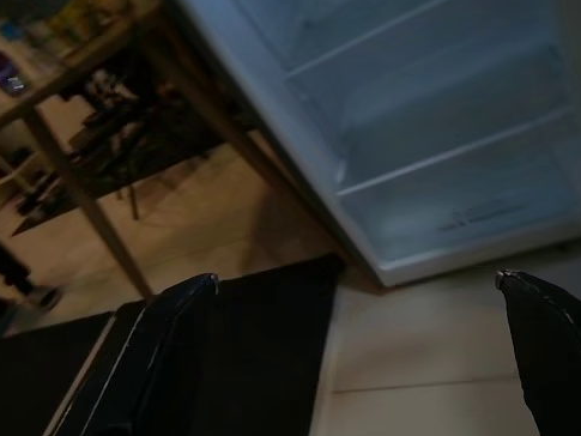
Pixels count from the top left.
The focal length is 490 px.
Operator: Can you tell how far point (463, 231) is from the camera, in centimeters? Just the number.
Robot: 88.1
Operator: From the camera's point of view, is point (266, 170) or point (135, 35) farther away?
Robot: point (266, 170)
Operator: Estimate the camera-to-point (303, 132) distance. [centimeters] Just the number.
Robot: 87.5
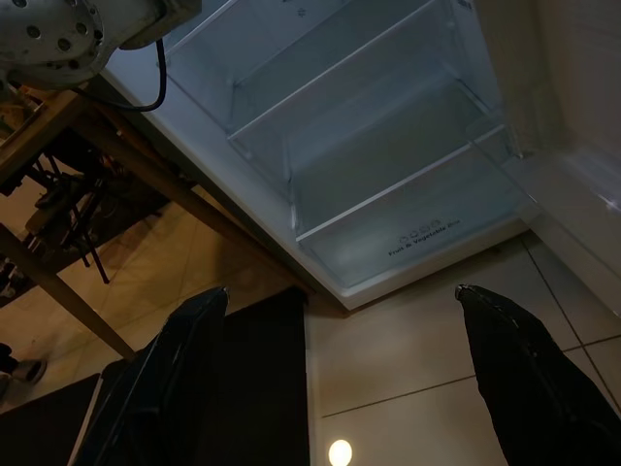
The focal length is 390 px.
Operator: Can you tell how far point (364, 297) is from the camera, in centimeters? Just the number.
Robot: 87.8
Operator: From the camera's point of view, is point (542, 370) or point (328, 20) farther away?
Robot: point (328, 20)
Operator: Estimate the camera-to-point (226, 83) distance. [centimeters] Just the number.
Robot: 87.0
